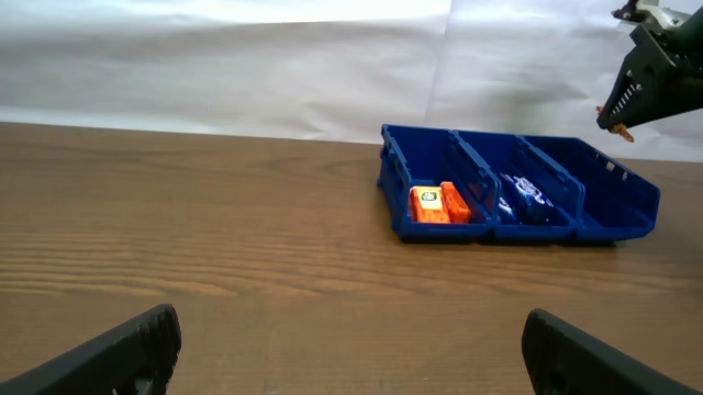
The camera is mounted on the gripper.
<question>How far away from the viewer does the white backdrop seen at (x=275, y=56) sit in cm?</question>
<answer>The camera is 52.8 centimeters from the white backdrop seen at (x=275, y=56).</answer>
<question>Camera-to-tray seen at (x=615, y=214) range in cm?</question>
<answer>Close to 44.0 centimeters.</answer>
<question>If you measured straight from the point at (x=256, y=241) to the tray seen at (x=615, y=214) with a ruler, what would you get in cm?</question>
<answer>I'd say 43.6 centimeters.</answer>
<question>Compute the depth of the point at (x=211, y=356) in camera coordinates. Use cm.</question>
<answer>It's roughly 26.1 centimeters from the lens.</answer>
